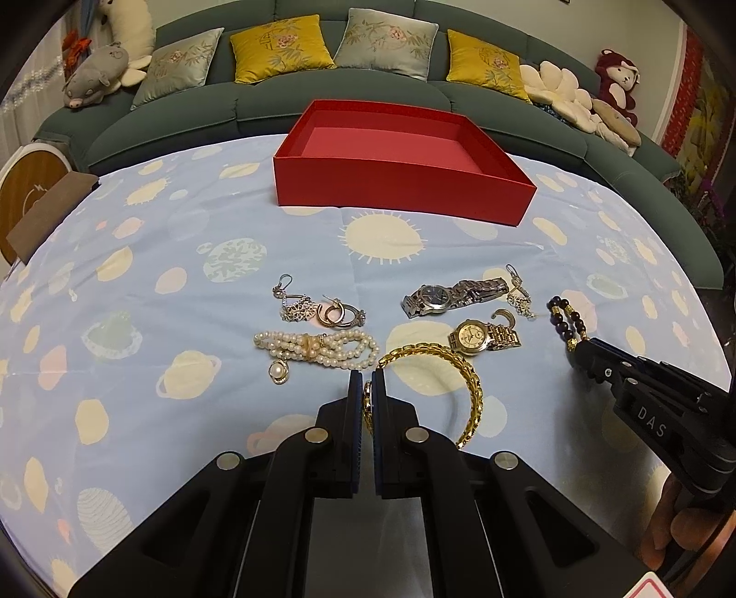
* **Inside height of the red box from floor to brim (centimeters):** 4.7 cm
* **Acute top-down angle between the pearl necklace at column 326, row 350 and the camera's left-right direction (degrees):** 0 degrees
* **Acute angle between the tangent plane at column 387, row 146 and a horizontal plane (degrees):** 1 degree
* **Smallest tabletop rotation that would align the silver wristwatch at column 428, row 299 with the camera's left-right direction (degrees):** 11 degrees
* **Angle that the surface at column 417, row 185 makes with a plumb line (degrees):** 1 degree
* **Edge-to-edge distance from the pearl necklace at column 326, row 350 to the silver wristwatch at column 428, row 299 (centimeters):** 2.8 cm
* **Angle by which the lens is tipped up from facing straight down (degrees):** 38 degrees
